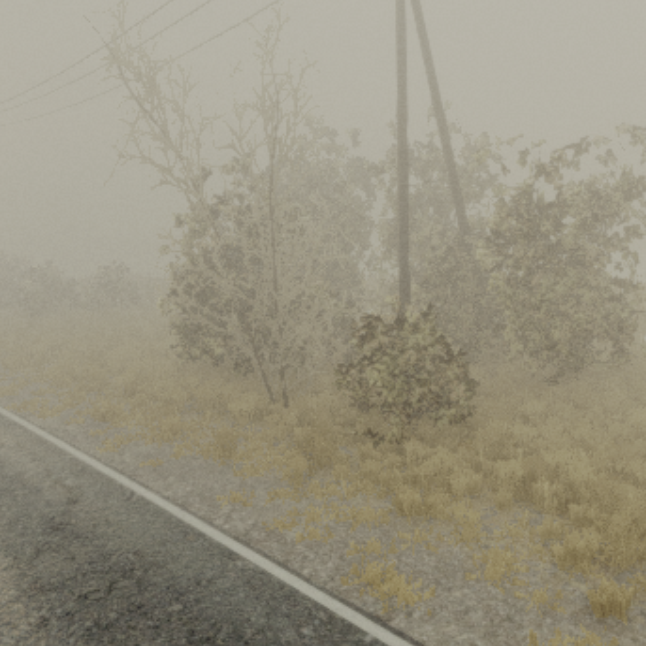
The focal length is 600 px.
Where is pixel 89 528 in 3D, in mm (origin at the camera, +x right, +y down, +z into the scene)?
(-3306, 2904, 9053)

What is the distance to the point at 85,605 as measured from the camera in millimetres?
7194

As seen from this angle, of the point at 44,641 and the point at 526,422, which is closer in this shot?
the point at 44,641

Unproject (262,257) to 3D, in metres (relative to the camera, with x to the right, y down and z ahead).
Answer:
(-1.36, -1.58, 14.12)

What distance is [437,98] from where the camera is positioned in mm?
14562

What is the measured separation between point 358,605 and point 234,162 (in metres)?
11.4

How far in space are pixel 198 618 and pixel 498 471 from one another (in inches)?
195

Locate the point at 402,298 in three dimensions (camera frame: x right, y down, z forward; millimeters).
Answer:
(1948, -626, 14421)

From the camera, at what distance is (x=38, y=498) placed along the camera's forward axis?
10.2 meters

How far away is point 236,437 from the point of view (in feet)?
37.7

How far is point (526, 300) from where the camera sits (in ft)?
40.1

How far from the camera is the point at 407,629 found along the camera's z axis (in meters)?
6.51

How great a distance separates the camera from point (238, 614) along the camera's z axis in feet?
22.3

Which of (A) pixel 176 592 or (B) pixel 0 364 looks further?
(B) pixel 0 364

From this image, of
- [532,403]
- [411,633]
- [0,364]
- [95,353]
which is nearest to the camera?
[411,633]

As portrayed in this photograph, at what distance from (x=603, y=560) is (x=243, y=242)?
9705 mm

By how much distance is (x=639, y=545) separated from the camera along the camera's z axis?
7.39 meters

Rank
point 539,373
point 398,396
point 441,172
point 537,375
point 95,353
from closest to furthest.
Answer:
point 398,396, point 537,375, point 539,373, point 441,172, point 95,353

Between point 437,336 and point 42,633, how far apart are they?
26.1 ft

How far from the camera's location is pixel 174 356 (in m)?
18.0

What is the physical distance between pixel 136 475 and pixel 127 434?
258 cm

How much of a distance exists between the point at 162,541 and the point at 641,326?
15.4 meters

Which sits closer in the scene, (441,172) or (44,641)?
(44,641)
